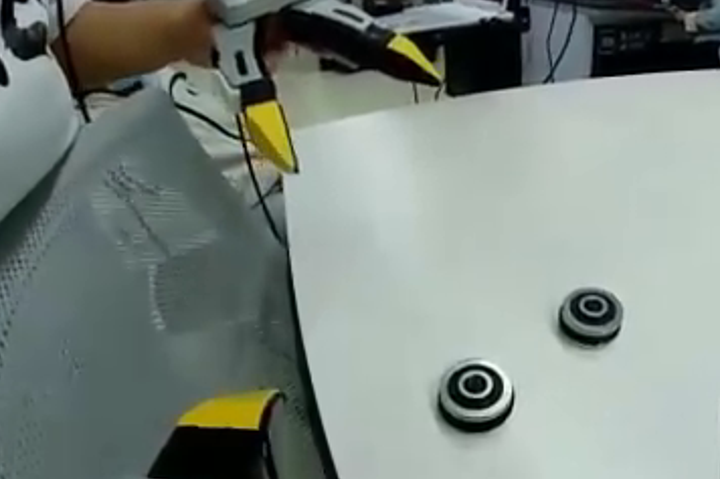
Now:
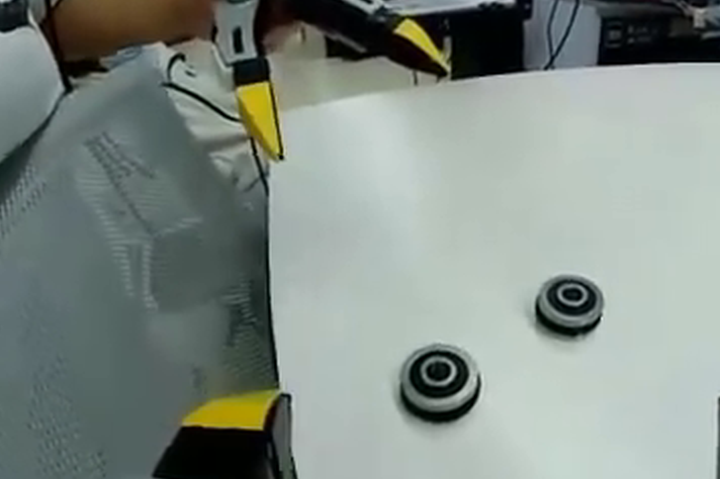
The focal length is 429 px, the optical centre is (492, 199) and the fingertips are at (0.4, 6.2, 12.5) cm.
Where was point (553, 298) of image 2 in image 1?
[575, 309]
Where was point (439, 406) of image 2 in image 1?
[477, 417]
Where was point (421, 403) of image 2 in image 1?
[460, 415]
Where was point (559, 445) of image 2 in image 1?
[589, 448]
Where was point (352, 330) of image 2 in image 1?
[383, 347]
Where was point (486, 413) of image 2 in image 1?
[520, 423]
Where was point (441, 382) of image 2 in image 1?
[479, 395]
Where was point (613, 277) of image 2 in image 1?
[629, 286]
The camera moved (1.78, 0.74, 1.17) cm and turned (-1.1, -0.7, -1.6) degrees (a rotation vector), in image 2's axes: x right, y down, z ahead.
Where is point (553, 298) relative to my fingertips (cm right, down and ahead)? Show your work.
In image 1: (575, 309)
Lens distortion: too large to triangulate
Estimated depth ≈ 25.9 cm
Right of the camera = (x - centre x) · depth / focal length = (553 - 492) · 25.9 / 429 = 3.7 cm
Down from the camera = (y - centre y) · depth / focal length = (298 - 199) · 25.9 / 429 = 6.0 cm
From the fingertips = (right, down, depth) - fingertips = (3.7, 6.0, 25.9) - (0.4, 6.2, 12.5) = (3.3, -0.2, 13.4) cm
Is that point where the fingertips would close? no
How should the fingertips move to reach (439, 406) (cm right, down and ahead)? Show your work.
In image 1: (477, 417)
Lens distortion: too large to triangulate
Estimated depth ≈ 19.6 cm
Right of the camera ≈ -2.7 cm
Down from the camera ≈ 10.4 cm
From the fingertips = (right, down, depth) - fingertips = (-2.7, 10.4, 19.6) - (0.4, 6.2, 12.5) = (-3.1, 4.2, 7.1) cm
Is that point where the fingertips would close? no
